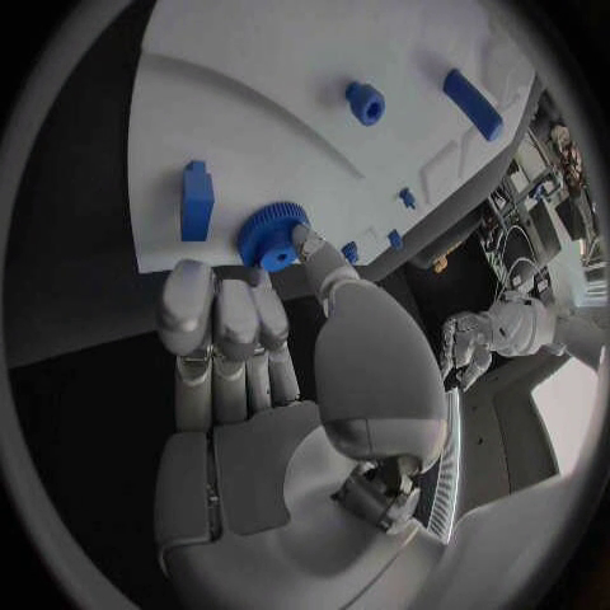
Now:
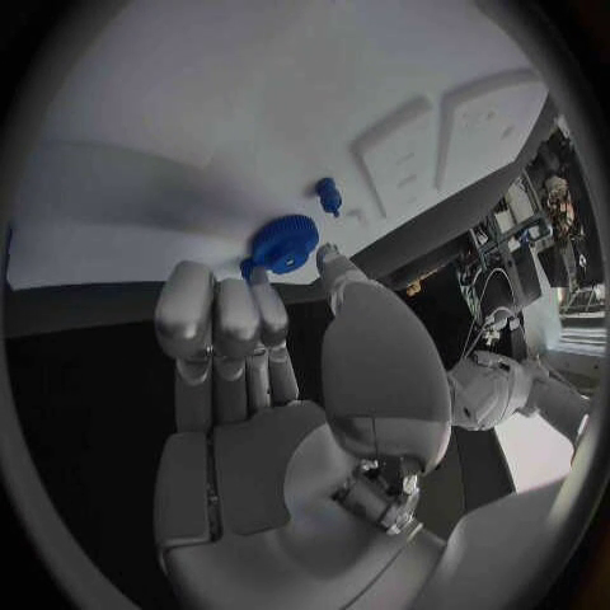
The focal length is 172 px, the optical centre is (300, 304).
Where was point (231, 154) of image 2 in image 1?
[375, 181]
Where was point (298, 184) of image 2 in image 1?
[392, 194]
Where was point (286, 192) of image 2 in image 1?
[386, 199]
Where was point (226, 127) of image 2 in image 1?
[379, 169]
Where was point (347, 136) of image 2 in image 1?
[419, 168]
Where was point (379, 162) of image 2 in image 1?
[431, 177]
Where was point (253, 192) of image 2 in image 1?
[373, 200]
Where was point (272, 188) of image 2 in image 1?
[381, 197]
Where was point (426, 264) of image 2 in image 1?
[450, 239]
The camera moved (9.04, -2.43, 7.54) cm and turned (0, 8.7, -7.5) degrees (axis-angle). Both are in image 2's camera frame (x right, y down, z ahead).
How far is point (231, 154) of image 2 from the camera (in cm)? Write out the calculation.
Same point in image 1: (375, 181)
Lens distortion: too large to triangulate
Depth ≈ 6.5 cm
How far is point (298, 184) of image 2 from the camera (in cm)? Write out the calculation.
Same point in image 1: (392, 194)
Lens distortion: too large to triangulate
Depth ≈ 9.9 cm
